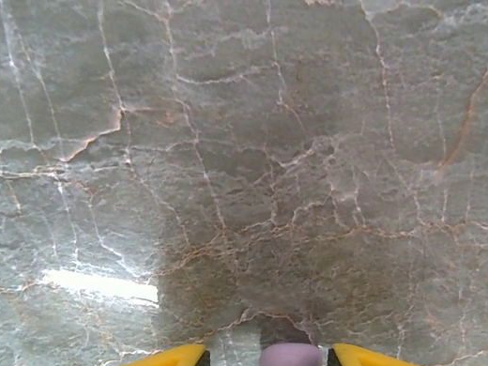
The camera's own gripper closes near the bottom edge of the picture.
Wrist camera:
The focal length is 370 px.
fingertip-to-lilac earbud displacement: Right: 0.5cm, down: 0.3cm, forward: 0.1cm.
